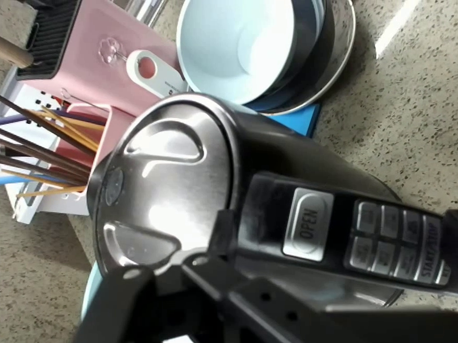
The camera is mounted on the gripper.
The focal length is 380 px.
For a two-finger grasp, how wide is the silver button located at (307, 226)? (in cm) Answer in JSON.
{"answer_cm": 1.7}
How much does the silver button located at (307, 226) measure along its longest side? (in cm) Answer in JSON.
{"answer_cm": 2.9}
